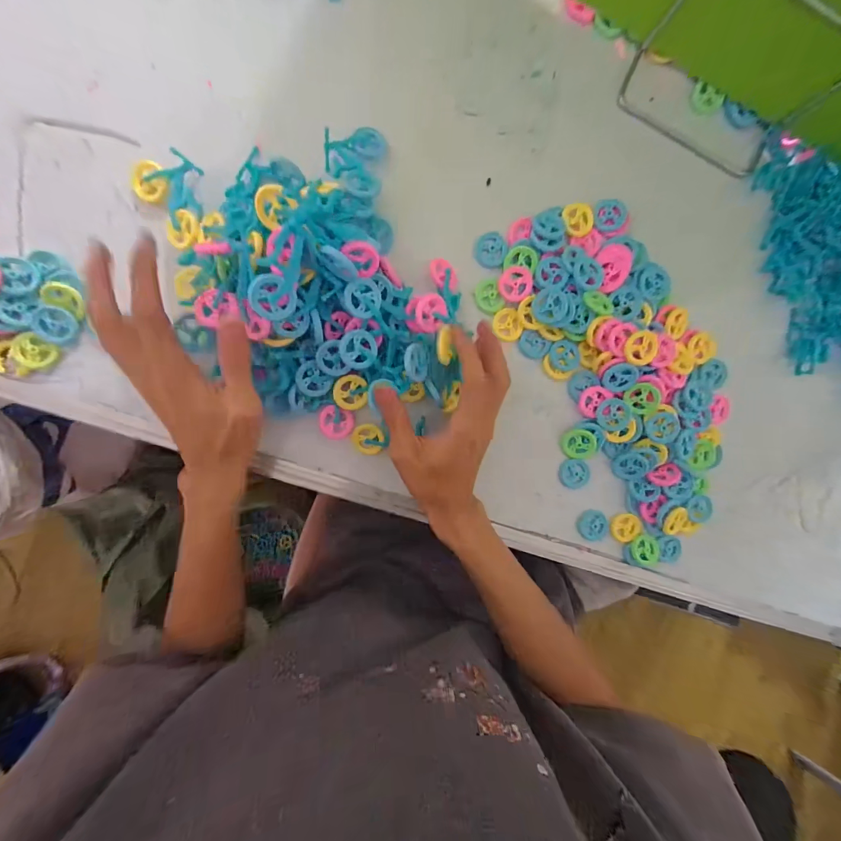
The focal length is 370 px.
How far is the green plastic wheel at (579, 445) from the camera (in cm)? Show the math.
Endpoints: (559, 444), (599, 444)
Real size ≈ 3.8 cm
Size in pixels = 599 - 559 = 40 px
Depth = focal length · real size / size in pixels = 370 · 3.8 / 40 = 35.1 cm
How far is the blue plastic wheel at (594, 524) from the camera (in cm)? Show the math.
Endpoints: (576, 525), (609, 525)
Real size ≈ 3.3 cm
Size in pixels = 609 - 576 = 33 px
Depth = focal length · real size / size in pixels = 370 · 3.3 / 33 = 37.0 cm
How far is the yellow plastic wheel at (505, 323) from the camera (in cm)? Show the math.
Endpoints: (507, 307), (507, 342)
Real size ≈ 3.3 cm
Size in pixels = 342 - 307 = 35 px
Depth = focal length · real size / size in pixels = 370 · 3.3 / 35 = 34.9 cm
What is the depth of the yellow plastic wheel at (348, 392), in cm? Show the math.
Endpoints: (350, 374), (350, 411)
Real size ≈ 3.1 cm
Size in pixels = 411 - 374 = 37 px
Depth = focal length · real size / size in pixels = 370 · 3.1 / 37 = 31.0 cm
